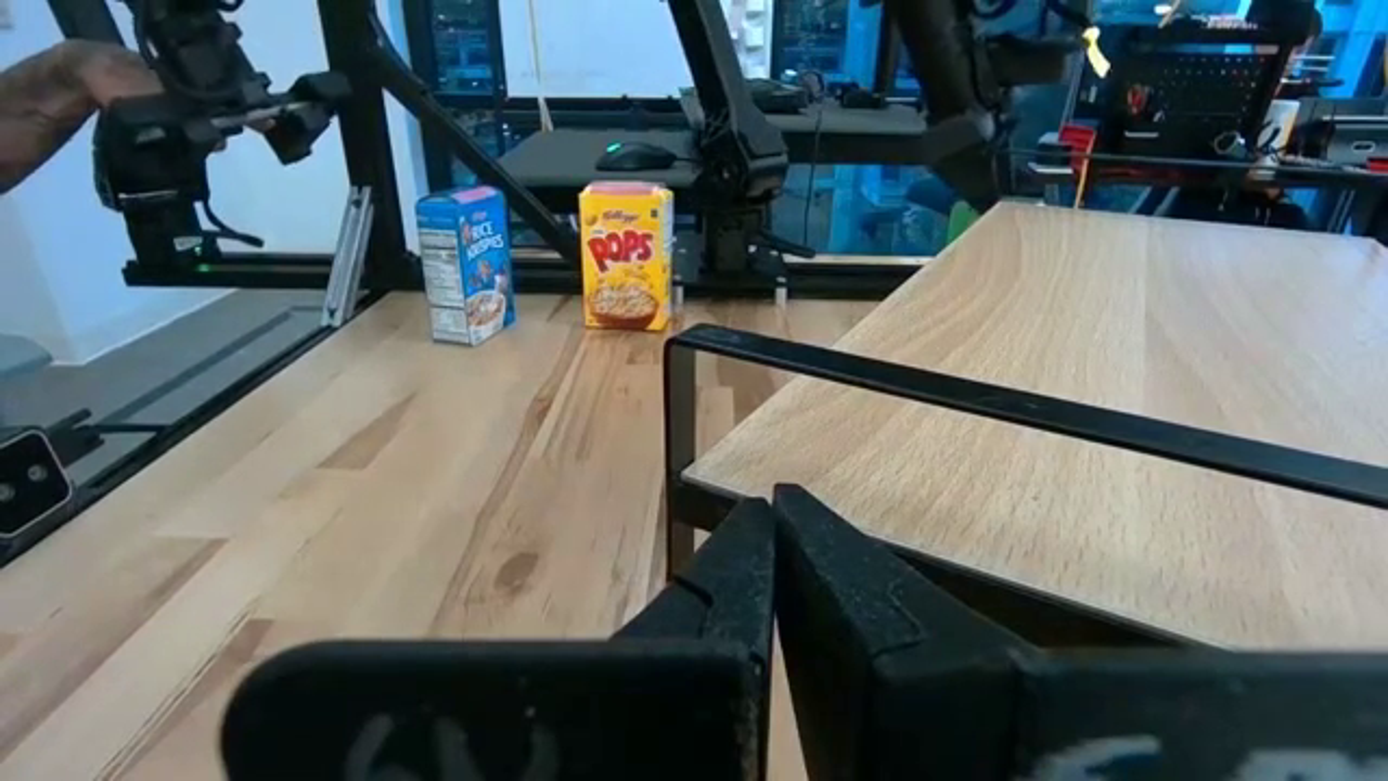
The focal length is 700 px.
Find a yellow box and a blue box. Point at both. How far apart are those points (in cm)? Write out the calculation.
Yellow box: pixel (623, 257), depth ≈ 62.2 cm
Blue box: pixel (465, 265), depth ≈ 58.0 cm
Gap in the image plane ≈ 12.7 cm
Depth gap = 62.2 - 58.0 = 4.2 cm
Total distance = √(gap in the image plane² + depth gap²) = √(12.7² + 4.2²) = 13.4 cm
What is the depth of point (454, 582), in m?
0.338
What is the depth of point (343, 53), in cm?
64.6
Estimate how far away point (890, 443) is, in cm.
15.8
